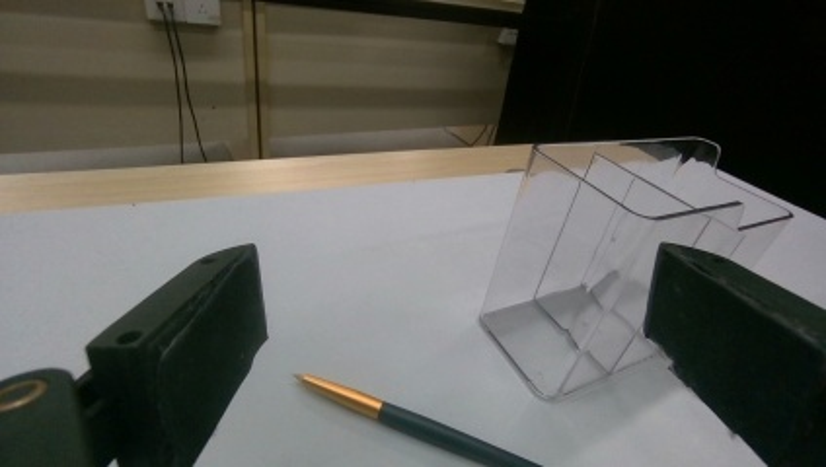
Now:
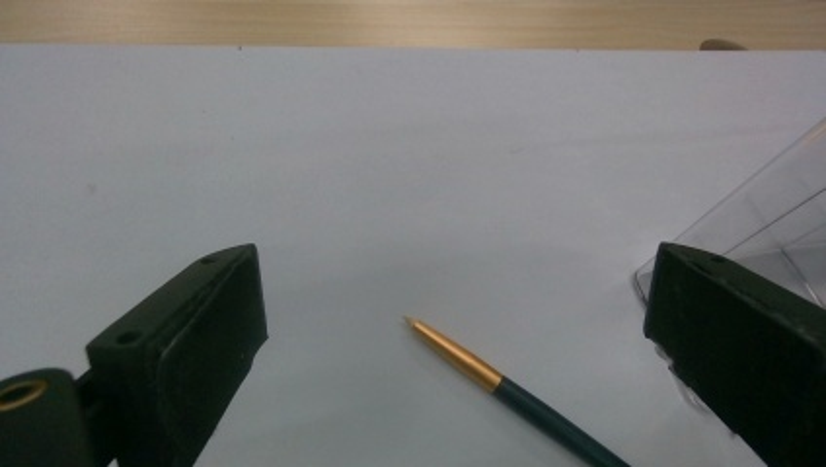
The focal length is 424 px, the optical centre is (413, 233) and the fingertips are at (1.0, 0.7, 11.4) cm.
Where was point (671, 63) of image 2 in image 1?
[484, 181]
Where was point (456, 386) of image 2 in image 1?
[345, 421]
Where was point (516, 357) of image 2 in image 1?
[395, 389]
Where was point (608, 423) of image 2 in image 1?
[479, 424]
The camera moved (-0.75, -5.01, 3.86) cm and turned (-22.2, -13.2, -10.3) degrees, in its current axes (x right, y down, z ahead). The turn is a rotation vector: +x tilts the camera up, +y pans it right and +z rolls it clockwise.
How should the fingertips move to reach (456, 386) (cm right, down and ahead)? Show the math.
Match in image 1: (345, 421)
Lens distortion: small
With the camera's turn undone = (345, 421) rotated by (22.2, 13.2, 10.3) degrees = (430, 239)
Disparity in y = 239 − 386 = -147 px
Pixels from centre = 239 − 233 = 6 px
Depth = (focal length × move down − pixels from centre × move ahead) ÷ disparity = (424 × (-5.01) − 6 × 3.86) ÷ (-147) = (-2124.24 − 23.16) ÷ (-147) = -2147.4 ÷ (-147) = 14.6 cm
Right of the camera = (x − centre x) × depth ÷ focal length = (456 − 413) × 14.6 ÷ 424 = 1.5 cm
Down from the camera = (y − centre y) × depth ÷ focal length = (386 − 233) × 14.6 ÷ 424 = 5.3 cm
Offset = (right, down, depth) − fingertips = (1.5, 5.3, 14.6) − (1.0, 0.7, 11.4) = (0.5, 4.6, 3.2) cm
Is that point where the fingertips would close? no
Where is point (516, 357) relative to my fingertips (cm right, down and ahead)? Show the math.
Match in image 1: (395, 389)
Lens distortion: small
With the camera's turn undone = (395, 389) rotated by (22.2, 13.2, 10.3) degrees = (480, 222)
Disparity in y = 222 − 357 = -135 px
Pixels from centre = 222 − 233 = -11 px
Depth = (focal length × move down − pixels from centre × move ahead) ÷ disparity = (424 × (-5.01) − (-11) × 3.86) ÷ (-135) = (-2124.24 − (-42.46)) ÷ (-135) = -2081.78 ÷ (-135) = 15.4 cm
Right of the camera = (x − centre x) × depth ÷ focal length = (516 − 413) × 15.4 ÷ 424 = 3.7 cm
Down from the camera = (y − centre y) × depth ÷ focal length = (357 − 233) × 15.4 ÷ 424 = 4.5 cm
Offset = (right, down, depth) − fingertips = (3.7, 4.5, 15.4) − (1.0, 0.7, 11.4) = (2.7, 3.8, 4.0) cm
Is that point where the fingertips would close? no
